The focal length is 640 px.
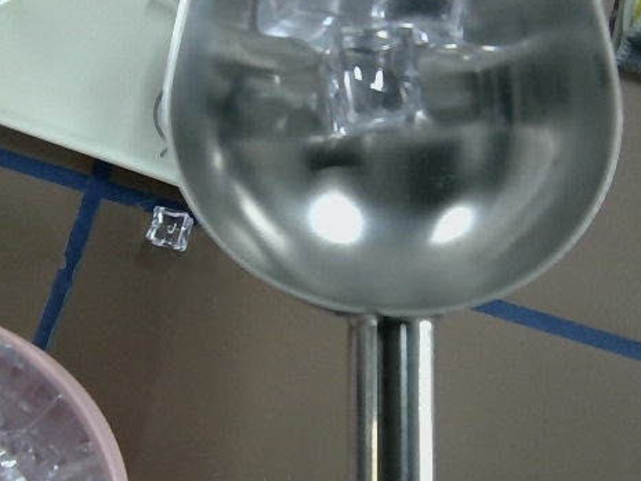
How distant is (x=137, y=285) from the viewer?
0.343 meters

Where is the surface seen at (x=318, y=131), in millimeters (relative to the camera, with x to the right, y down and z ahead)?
(0, -27, 159)

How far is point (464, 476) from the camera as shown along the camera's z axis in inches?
13.17

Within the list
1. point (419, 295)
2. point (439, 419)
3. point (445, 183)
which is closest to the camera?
point (419, 295)

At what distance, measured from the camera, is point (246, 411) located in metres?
0.336

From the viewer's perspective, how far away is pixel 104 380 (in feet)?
1.102

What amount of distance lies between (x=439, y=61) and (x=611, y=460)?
10.70 inches

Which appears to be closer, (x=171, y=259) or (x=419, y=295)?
(x=419, y=295)

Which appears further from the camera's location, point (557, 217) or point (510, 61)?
point (510, 61)

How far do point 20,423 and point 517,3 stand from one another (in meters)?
0.252

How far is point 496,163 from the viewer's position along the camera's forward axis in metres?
0.153

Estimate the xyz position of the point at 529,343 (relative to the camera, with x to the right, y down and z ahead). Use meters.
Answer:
(0.114, 0.056, 0.345)

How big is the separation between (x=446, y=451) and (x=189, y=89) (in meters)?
0.256

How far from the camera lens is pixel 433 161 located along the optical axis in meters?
0.155

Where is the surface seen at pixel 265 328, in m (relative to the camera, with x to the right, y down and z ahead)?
(-0.029, 0.047, 0.342)

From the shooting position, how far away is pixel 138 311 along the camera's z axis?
1.119 ft

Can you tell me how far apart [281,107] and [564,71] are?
0.228 ft

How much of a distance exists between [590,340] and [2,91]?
34.8cm

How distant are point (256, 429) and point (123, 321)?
0.091 meters

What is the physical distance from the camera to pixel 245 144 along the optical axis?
0.154m

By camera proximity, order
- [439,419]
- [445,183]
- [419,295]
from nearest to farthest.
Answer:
[419,295]
[445,183]
[439,419]

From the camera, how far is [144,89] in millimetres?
356
